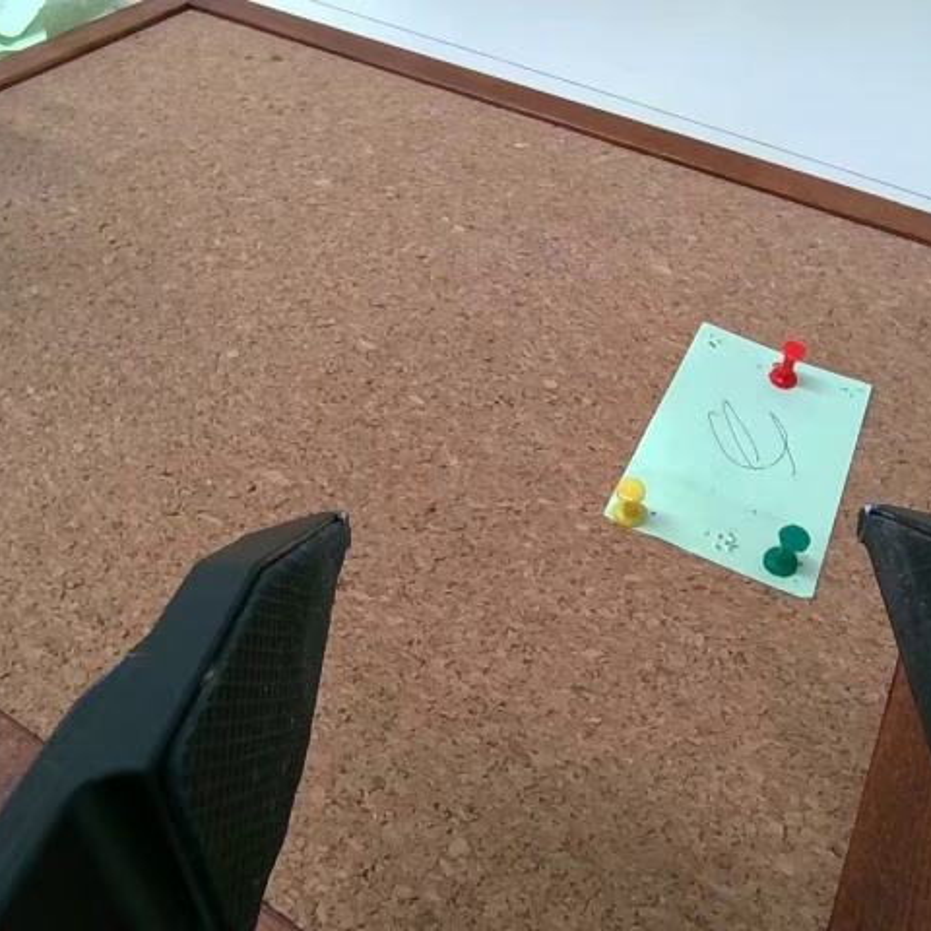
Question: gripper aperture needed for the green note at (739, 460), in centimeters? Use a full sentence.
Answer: Measured across, the green note at (739, 460) comes to 5.1 cm.

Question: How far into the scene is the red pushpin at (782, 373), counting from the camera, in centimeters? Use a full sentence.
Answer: The red pushpin at (782, 373) lies at roughly 21.2 cm from the camera.

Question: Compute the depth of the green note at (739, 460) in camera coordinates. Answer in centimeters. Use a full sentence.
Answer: The camera sees the green note at (739, 460) at a depth of 19.4 cm.

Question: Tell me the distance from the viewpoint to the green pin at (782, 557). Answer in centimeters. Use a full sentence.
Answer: The green pin at (782, 557) is at a depth of 17.1 cm.

